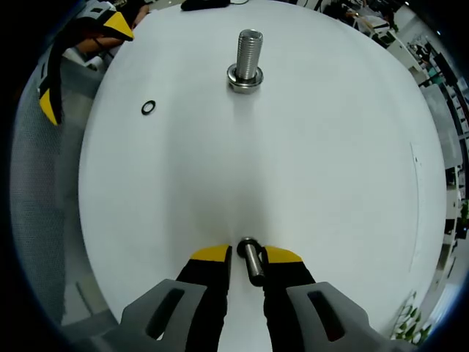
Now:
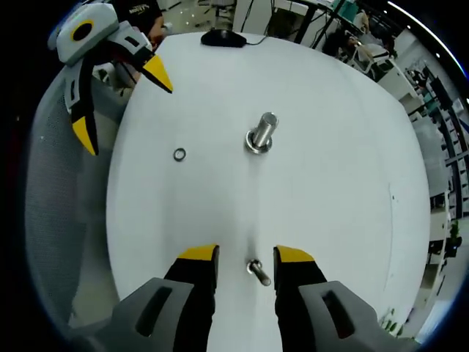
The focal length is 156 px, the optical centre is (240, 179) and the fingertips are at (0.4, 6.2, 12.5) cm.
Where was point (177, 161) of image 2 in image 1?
[145, 115]
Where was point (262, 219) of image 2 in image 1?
[260, 178]
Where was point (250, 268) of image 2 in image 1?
[241, 250]
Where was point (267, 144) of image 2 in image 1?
[256, 76]
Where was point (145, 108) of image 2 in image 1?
[119, 74]
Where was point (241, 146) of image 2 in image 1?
[223, 86]
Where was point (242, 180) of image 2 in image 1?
[227, 125]
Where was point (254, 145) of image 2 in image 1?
[239, 79]
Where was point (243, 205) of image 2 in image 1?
[230, 159]
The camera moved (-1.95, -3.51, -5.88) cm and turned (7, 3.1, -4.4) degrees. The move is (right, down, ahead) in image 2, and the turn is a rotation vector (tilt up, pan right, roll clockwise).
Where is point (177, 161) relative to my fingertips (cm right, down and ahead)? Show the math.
In image 1: (145, 115)
Lens distortion: too large to triangulate
Estimated depth ≈ 19.5 cm
Right of the camera ≈ -8.4 cm
Down from the camera ≈ -2.4 cm
Offset = (right, down, depth) - fingertips = (-8.4, -2.4, 19.5) - (0.4, 6.2, 12.5) = (-8.8, -8.6, 7.0) cm
Between the fingers? no
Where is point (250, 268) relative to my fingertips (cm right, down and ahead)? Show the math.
In image 1: (241, 250)
Lens distortion: too large to triangulate
Estimated depth ≈ 17.1 cm
Right of the camera ≈ 1.3 cm
Down from the camera ≈ 11.0 cm
Offset = (right, down, depth) - fingertips = (1.3, 11.0, 17.1) - (0.4, 6.2, 12.5) = (0.9, 4.8, 4.6) cm
Between the fingers? no
